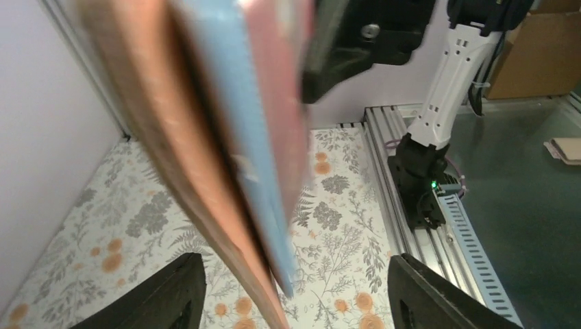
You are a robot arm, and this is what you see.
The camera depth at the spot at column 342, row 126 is 84 centimeters.
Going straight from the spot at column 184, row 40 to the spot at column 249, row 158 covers 3 centimeters.
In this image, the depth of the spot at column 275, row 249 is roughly 10 centimeters.
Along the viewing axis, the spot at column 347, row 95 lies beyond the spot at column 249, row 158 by 77 centimeters.
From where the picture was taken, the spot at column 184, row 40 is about 5 centimeters away.
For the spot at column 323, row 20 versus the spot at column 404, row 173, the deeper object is the spot at column 404, row 173.
